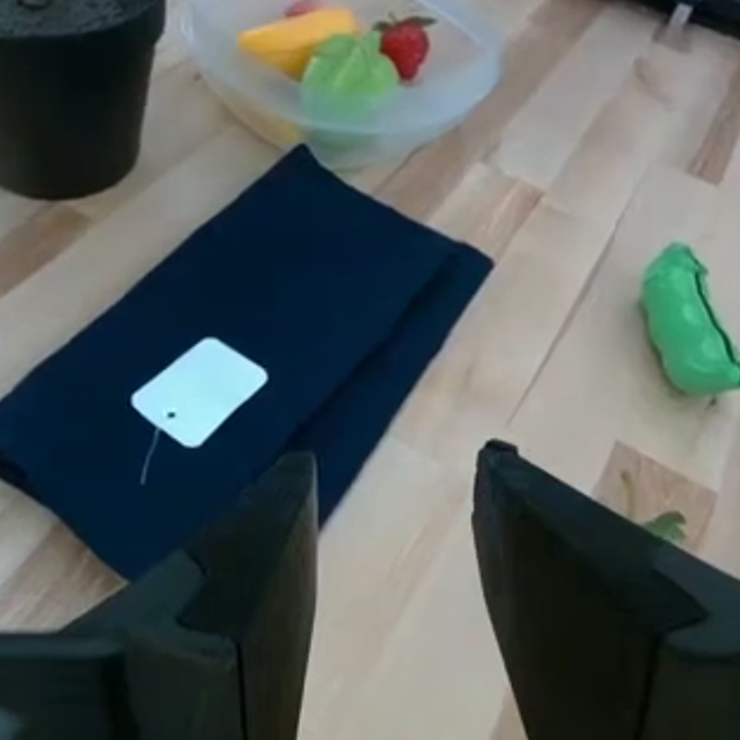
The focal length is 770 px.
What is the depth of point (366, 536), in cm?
29.1
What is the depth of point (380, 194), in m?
0.422
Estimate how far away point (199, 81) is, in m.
0.472
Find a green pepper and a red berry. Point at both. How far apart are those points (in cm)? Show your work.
Green pepper: pixel (694, 342), depth ≈ 34.0 cm
Red berry: pixel (404, 38), depth ≈ 47.7 cm
Offset in the image plane ≈ 22.3 cm
Depth offset = 47.7 - 34.0 = 13.7 cm
Distance = √(offset in the image plane² + depth offset²) = √(22.3² + 13.7²) = 26.2 cm
